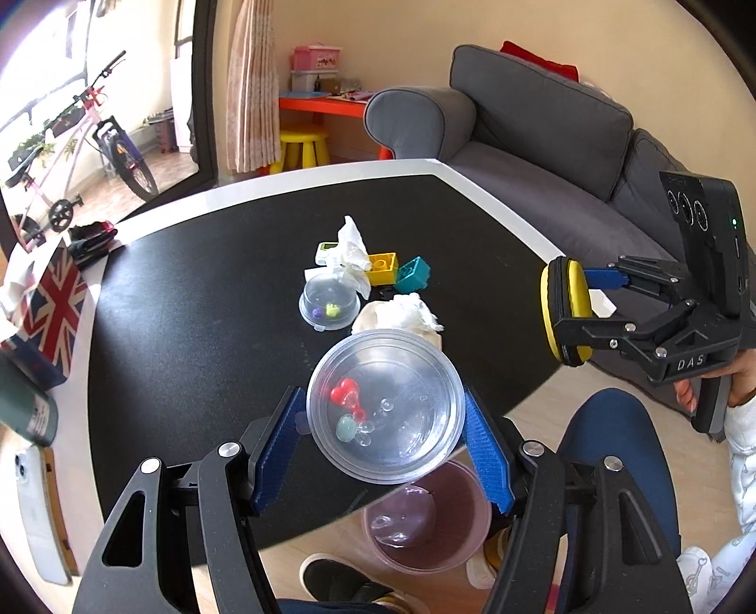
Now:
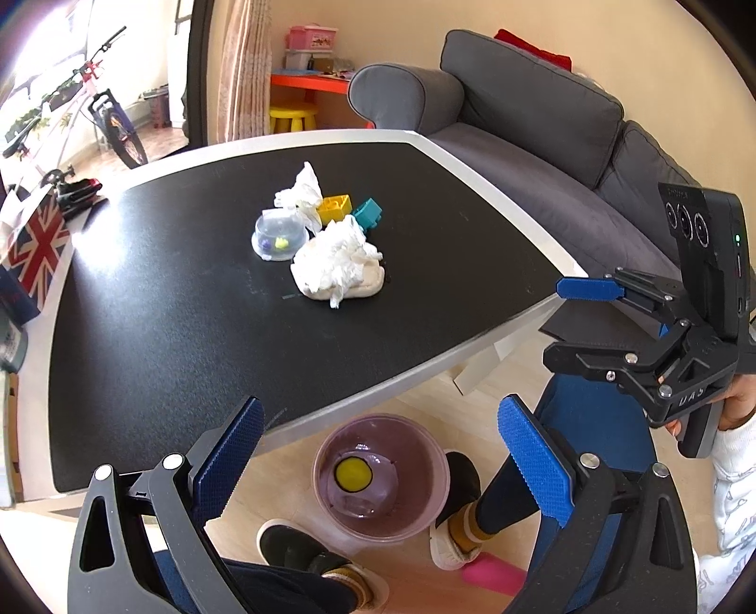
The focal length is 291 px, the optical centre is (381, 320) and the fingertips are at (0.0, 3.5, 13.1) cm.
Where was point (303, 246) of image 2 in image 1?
[358, 315]
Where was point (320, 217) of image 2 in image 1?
[369, 279]
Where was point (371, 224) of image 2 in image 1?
[422, 286]
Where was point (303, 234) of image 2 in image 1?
[355, 300]
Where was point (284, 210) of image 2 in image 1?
[329, 271]
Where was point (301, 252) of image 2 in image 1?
[358, 324]
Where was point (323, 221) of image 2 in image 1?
[372, 283]
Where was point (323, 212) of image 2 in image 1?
[372, 274]
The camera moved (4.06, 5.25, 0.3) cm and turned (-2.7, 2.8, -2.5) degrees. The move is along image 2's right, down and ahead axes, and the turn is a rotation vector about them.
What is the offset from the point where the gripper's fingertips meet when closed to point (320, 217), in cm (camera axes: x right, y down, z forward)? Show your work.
Match in image 1: (369, 279)
Lens distortion: too large to triangulate
Depth by eye ≈ 29.8 cm
Right of the camera ≈ -6.6 cm
Down from the camera ≈ -11.2 cm
Offset = (right, down, depth) − fingertips = (-6.6, -11.2, 29.8) − (0.0, 3.5, 13.1) = (-6.6, -14.7, 16.7) cm
Is that point where the fingertips would close? no
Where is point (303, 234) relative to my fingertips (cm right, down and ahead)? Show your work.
Match in image 1: (355, 300)
Lens distortion: too large to triangulate
Depth by eye ≈ 28.7 cm
Right of the camera ≈ -8.2 cm
Down from the camera ≈ -9.0 cm
Offset = (right, down, depth) − fingertips = (-8.2, -9.0, 28.7) − (0.0, 3.5, 13.1) = (-8.2, -12.5, 15.6) cm
Is that point where the fingertips would close? no
